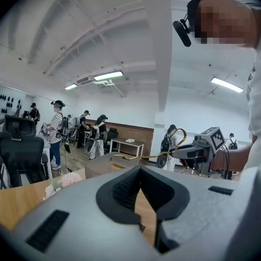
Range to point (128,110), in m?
3.60 m
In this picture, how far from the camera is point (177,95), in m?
2.75 m
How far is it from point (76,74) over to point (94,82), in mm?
1576 mm
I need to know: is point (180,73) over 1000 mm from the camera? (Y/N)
Y
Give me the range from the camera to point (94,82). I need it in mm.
2616 mm
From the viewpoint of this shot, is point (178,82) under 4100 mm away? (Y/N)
Y
